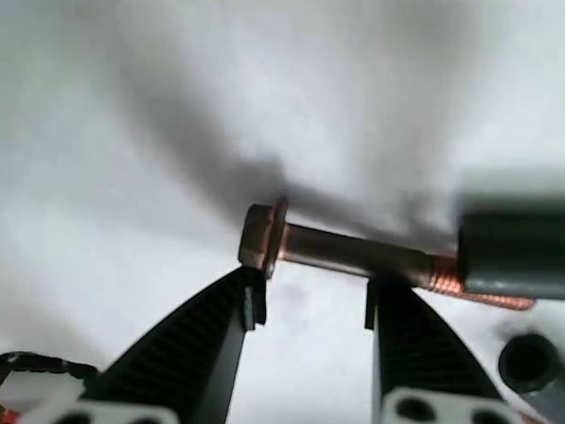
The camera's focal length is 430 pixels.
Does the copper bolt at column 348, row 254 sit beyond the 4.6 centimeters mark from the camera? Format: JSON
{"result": true}
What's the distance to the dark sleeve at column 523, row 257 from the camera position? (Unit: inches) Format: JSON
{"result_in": 3.8}
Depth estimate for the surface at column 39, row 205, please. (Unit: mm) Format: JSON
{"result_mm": 143}
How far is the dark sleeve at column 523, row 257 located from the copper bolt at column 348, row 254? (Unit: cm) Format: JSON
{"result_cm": 4.0}
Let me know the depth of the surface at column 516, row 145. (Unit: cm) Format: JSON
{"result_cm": 9.2}
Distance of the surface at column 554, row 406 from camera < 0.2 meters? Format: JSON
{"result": true}
